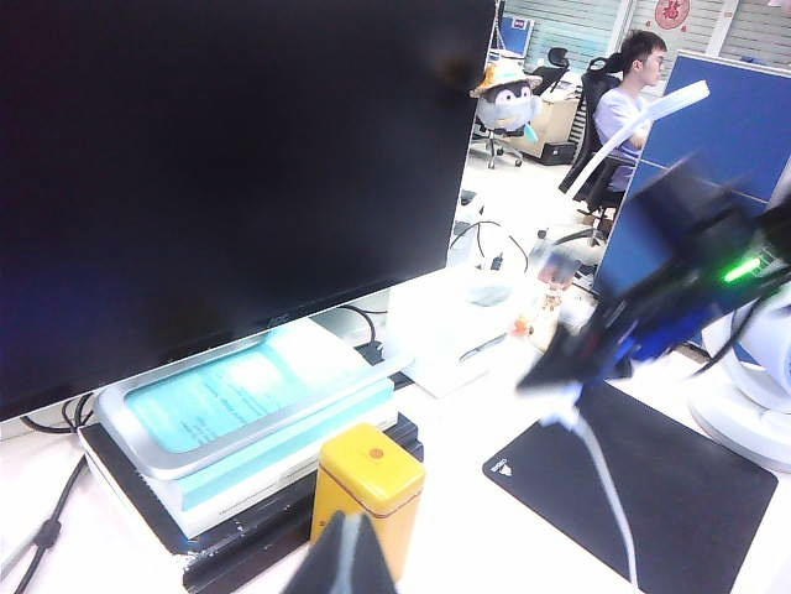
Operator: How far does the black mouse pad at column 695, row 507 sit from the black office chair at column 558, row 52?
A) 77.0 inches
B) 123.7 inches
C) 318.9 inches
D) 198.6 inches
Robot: D
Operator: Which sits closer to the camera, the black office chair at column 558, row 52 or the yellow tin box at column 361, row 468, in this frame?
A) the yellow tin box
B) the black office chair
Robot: A
